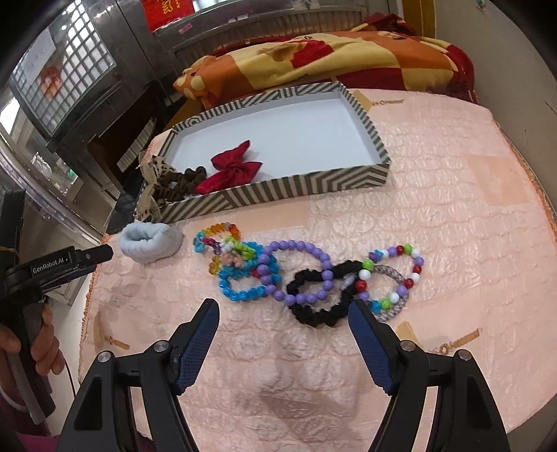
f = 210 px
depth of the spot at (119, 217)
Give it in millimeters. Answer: 299 mm
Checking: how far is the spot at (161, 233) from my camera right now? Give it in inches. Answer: 8 in
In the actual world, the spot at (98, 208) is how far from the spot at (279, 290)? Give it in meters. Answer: 2.27 m
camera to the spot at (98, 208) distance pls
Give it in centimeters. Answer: 151 cm
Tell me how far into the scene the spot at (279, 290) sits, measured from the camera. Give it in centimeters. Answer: 18 cm
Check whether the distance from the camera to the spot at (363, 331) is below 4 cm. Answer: no
